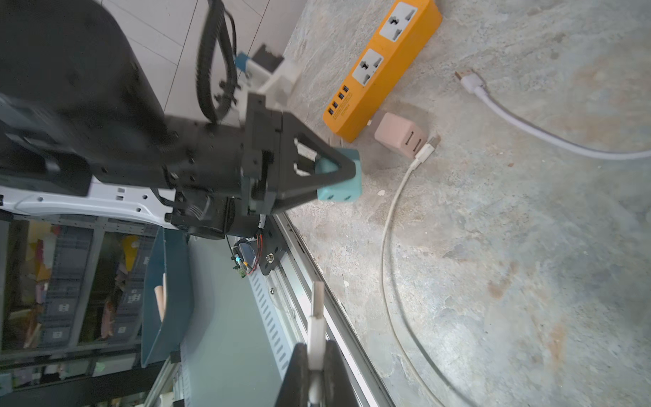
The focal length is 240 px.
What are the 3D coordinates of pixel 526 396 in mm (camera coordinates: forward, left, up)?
(167, -139, -124)

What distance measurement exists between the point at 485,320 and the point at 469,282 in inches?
1.10

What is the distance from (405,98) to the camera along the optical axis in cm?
28.9

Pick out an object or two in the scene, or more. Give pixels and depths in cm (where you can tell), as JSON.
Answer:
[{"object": "white cable", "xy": [425, 153]}, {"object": "white USB plug", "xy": [317, 322], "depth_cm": 9.3}, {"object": "pink adapter", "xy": [399, 133], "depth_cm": 23.9}, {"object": "orange power strip", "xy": [385, 63], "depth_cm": 28.2}, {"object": "teal plug adapter", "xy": [339, 185], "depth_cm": 23.3}]

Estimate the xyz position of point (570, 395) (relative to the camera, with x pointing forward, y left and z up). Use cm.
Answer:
(15.4, -15.5, -11.3)

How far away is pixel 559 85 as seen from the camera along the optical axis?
0.194 meters

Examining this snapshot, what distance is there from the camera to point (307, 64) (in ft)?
1.506

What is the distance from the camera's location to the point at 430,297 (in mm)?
224

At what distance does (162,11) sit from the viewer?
18.78 inches

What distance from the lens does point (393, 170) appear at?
0.918 ft

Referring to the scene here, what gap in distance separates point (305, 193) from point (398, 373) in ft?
0.604

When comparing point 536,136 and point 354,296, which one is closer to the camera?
point 536,136

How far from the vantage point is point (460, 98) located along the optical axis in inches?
9.63

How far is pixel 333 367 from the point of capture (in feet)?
0.246

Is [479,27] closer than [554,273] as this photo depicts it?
No

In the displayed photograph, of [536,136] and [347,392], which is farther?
[536,136]

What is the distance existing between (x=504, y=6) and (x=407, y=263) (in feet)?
0.779

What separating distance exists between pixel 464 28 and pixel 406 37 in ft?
0.178
